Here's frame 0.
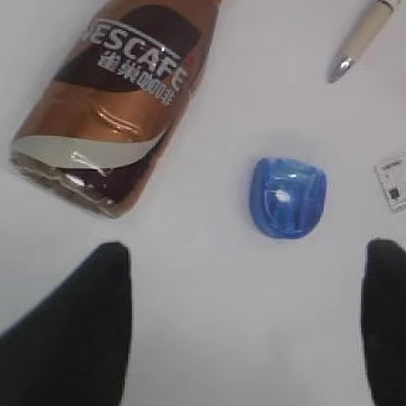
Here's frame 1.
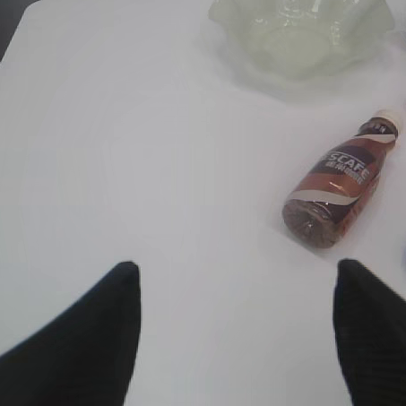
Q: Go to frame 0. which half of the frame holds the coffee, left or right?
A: Left.
